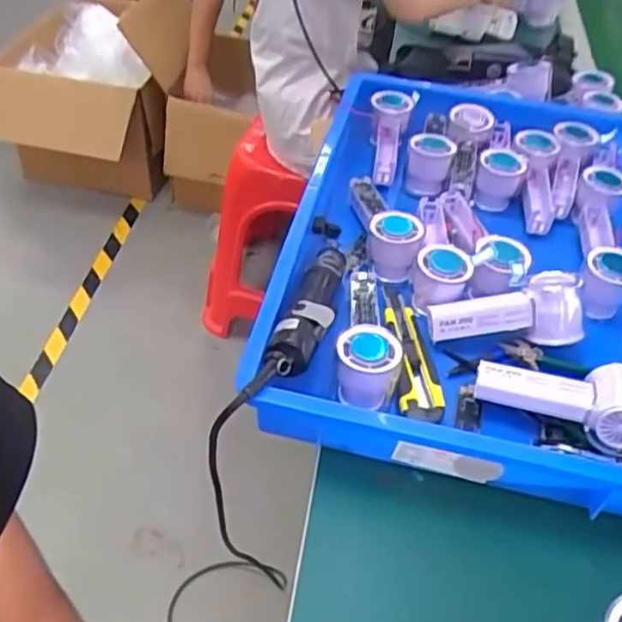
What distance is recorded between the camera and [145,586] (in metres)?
1.262

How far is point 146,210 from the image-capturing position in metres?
2.218

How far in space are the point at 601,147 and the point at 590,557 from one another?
0.579m

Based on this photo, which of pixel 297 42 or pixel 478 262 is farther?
pixel 297 42

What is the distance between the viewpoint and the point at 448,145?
81.4 cm

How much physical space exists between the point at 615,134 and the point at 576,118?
2.93 inches

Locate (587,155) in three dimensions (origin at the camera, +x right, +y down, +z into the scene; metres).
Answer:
(0.361, -0.204, 0.860)

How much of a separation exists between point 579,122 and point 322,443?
0.610m

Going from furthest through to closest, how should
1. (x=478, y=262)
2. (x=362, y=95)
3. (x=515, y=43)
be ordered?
(x=515, y=43), (x=362, y=95), (x=478, y=262)

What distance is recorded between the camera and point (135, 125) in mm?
2149

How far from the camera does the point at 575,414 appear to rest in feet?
1.842

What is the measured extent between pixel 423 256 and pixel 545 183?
270mm

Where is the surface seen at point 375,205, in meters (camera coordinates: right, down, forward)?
(0.075, -0.121, 0.759)

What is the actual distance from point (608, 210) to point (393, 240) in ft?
0.934

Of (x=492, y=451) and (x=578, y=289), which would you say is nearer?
(x=492, y=451)

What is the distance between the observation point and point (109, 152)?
187.2 centimetres

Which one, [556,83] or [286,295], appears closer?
[286,295]

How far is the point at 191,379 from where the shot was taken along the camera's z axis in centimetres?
182.8

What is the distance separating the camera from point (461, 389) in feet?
1.988

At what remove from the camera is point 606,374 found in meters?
0.580

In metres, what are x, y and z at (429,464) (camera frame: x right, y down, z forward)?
(0.099, 0.127, 0.543)

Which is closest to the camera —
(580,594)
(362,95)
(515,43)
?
(580,594)

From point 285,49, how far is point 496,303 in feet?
2.778
